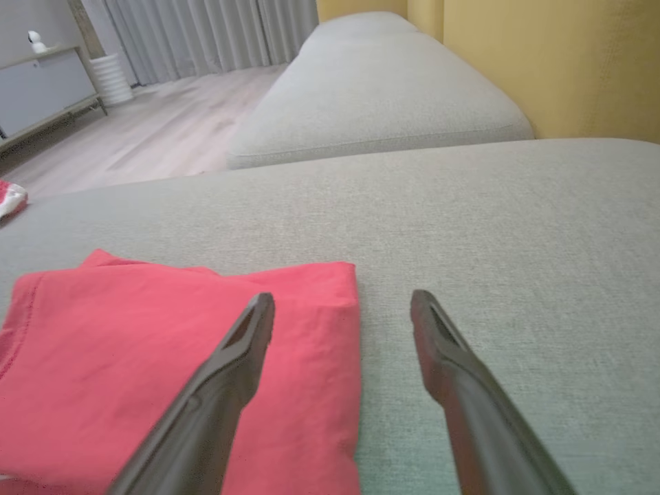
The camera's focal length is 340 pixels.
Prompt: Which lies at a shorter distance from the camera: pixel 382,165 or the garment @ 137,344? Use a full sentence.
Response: Of pixel 382,165 and the garment @ 137,344, the shallower in depth is the garment @ 137,344.

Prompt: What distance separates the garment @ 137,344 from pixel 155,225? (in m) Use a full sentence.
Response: Between the garment @ 137,344 and pixel 155,225, the distance is 0.193 m.

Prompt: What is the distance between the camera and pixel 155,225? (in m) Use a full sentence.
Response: In this image, the depth of pixel 155,225 is roughly 0.331 m.

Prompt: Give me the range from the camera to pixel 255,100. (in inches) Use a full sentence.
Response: Pixel 255,100 sits 94.1 in from the camera.

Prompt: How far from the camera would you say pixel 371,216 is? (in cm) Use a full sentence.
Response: The camera is separated from pixel 371,216 by 28.8 cm.

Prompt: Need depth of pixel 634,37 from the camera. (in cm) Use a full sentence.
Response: From the lens, pixel 634,37 is about 41.6 cm away.

